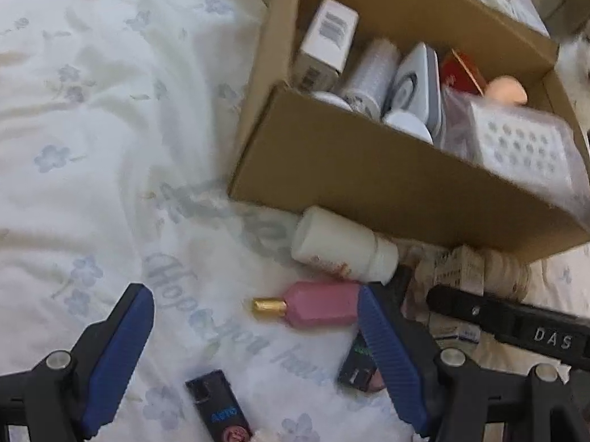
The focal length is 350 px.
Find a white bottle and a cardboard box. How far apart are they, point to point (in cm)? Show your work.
White bottle: at (327, 241), depth ≈ 17.9 cm
Cardboard box: at (302, 152), depth ≈ 15.0 cm
Difference in the image plane ≈ 4.6 cm
Depth difference = 17.9 − 15.0 = 2.9 cm
Distance = √(difference in the image plane² + depth difference²) = √(4.6² + 2.9²) = 5.4 cm
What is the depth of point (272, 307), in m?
0.18
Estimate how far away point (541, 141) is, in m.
0.18
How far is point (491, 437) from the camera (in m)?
0.17
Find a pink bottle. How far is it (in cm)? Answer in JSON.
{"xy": [309, 303], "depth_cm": 17.9}
